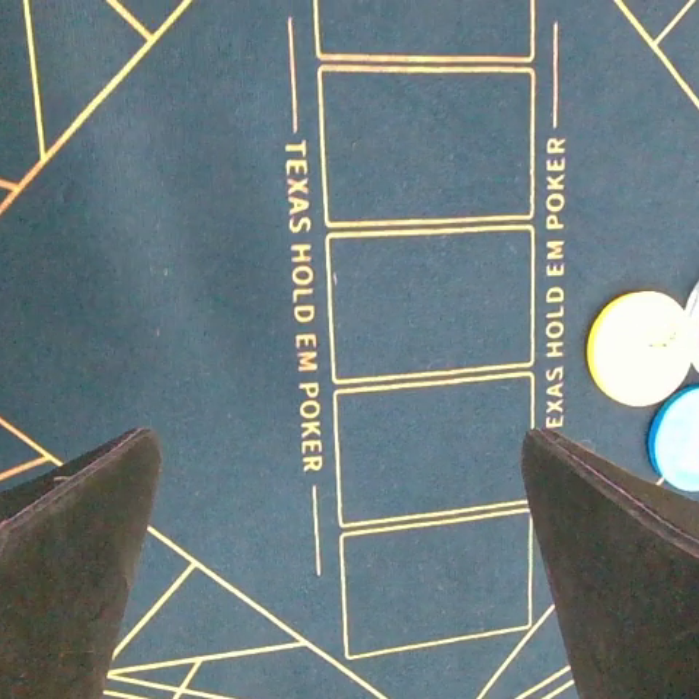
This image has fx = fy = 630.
<question>To grab the blue disc, do I steer left or right?</question>
<answer>right</answer>
<question>Along the approach direction, how far is the blue disc past the fingertips?</question>
<answer>3.1 inches</answer>
